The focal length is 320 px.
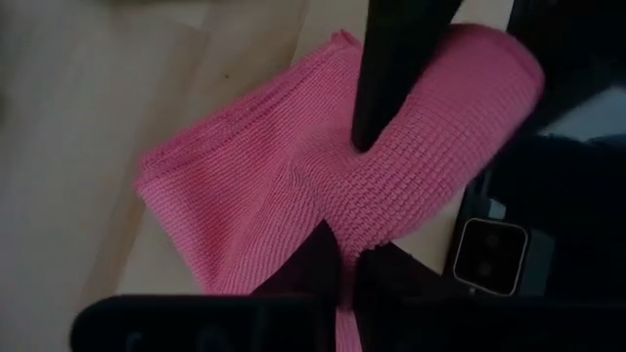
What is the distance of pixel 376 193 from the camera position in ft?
0.279

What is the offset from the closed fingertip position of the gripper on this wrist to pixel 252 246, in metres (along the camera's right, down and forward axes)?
(-0.036, 0.009, 0.022)

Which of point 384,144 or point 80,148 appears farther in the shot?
point 80,148

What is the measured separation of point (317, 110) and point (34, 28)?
0.445 ft

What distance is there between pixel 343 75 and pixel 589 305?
148mm

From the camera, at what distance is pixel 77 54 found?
15.0 cm

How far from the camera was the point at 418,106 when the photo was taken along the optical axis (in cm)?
8.7

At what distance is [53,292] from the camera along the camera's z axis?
146 mm

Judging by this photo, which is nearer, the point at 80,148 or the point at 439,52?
the point at 439,52

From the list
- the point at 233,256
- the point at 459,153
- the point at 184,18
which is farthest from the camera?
the point at 184,18

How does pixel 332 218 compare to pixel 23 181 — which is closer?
pixel 332 218

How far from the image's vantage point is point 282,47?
0.185 m

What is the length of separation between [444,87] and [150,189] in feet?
0.416

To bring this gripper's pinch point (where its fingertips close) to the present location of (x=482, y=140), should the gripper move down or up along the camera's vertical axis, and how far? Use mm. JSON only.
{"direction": "up", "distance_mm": 29}

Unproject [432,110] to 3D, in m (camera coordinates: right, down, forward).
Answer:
(0.032, -0.018, 0.086)

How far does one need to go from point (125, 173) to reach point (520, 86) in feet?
0.554

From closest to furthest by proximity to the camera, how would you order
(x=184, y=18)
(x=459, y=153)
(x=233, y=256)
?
(x=459, y=153), (x=233, y=256), (x=184, y=18)

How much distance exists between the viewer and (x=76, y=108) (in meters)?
0.150

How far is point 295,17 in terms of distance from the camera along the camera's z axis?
0.188 meters

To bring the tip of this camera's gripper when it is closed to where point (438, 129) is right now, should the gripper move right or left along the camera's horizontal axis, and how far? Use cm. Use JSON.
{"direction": "right", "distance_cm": 2.3}

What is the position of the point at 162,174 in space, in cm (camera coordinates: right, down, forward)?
(-6.9, -0.2, 14.3)

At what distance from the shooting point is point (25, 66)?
14.3 centimetres

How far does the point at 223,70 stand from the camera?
0.173 meters

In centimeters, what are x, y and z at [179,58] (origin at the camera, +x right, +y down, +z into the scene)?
(-7.2, -6.4, 16.6)

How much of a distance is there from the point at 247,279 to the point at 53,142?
0.113 m

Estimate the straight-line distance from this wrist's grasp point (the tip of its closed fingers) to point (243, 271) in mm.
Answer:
51

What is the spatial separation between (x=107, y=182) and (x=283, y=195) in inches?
3.71
